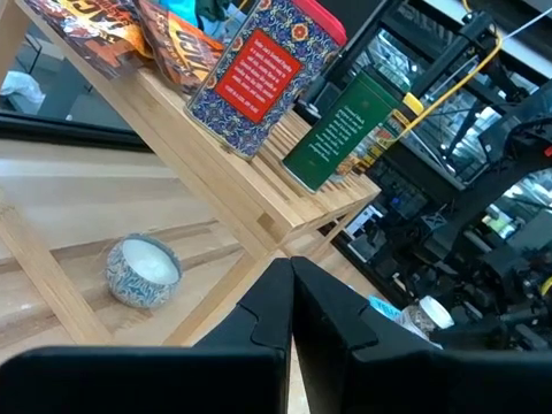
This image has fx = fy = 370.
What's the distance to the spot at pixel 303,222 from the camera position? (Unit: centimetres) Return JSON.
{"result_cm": 18.6}
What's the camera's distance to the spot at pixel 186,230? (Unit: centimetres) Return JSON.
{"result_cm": 43.6}
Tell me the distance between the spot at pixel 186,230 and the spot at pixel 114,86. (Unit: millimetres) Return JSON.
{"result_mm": 252}
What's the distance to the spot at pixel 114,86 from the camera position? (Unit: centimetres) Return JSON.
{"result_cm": 20.3}
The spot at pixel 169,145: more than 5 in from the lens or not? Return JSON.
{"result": true}
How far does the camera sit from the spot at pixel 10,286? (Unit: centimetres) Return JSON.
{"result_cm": 23.8}
